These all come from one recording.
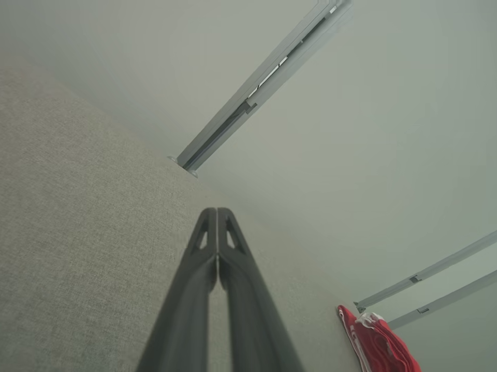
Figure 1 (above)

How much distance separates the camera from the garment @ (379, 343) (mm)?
434

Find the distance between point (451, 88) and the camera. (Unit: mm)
720

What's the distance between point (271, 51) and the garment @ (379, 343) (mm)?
634

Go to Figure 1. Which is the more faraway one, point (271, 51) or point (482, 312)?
point (482, 312)

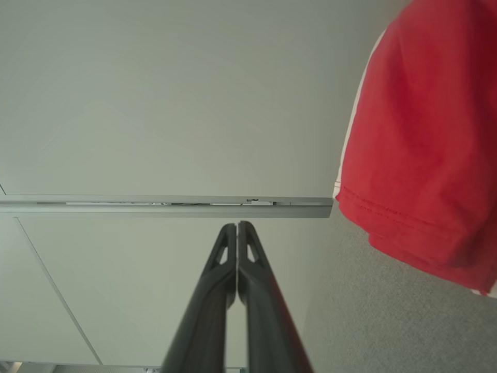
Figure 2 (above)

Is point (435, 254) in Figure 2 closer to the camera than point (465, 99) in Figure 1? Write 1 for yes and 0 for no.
1

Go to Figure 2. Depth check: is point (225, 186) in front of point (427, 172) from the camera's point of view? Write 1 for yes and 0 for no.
0

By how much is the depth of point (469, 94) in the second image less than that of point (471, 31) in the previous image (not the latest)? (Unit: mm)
537

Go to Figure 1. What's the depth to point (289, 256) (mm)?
529

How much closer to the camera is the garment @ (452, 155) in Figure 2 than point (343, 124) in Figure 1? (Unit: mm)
620

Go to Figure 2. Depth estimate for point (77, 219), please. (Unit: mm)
795

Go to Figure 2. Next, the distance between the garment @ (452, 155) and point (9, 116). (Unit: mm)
897

